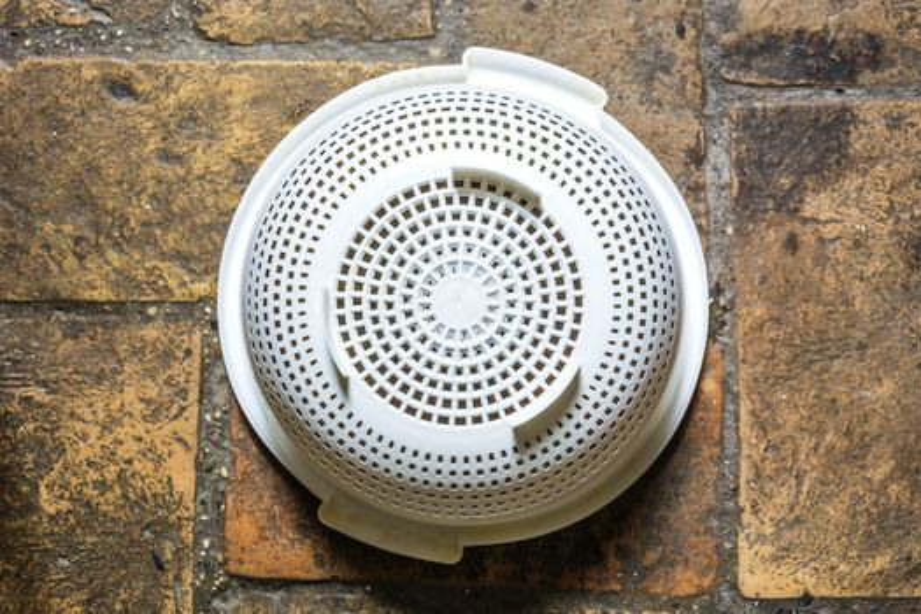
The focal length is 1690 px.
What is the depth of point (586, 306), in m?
0.858
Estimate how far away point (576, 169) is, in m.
0.868
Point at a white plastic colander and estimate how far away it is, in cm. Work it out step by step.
Location: (462, 306)
Endpoints: (399, 551), (525, 57)
Size in the image = sqrt((525 - 399)^2 + (551 - 57)^2) = 510 px
True size: about 26.2 cm
Distance = focal length * true size / size in the image = 1690 * 26.2 / 510 = 86.8 cm
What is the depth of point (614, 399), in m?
0.873
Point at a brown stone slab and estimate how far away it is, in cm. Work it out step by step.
Location: (562, 558)
Endpoints: (228, 537), (713, 513)
Size in the image = sqrt((713 - 228)^2 + (537 - 513)^2) = 486 px
True size: about 27.4 cm
Distance = focal length * true size / size in the image = 1690 * 27.4 / 486 = 95.3 cm
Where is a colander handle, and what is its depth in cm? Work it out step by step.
Location: (388, 530)
Endpoints: (320, 506), (462, 555)
Size in the image = sqrt((462 - 320)^2 + (555 - 506)^2) = 150 px
True size: about 8.3 cm
Distance = focal length * true size / size in the image = 1690 * 8.3 / 150 = 93.5 cm
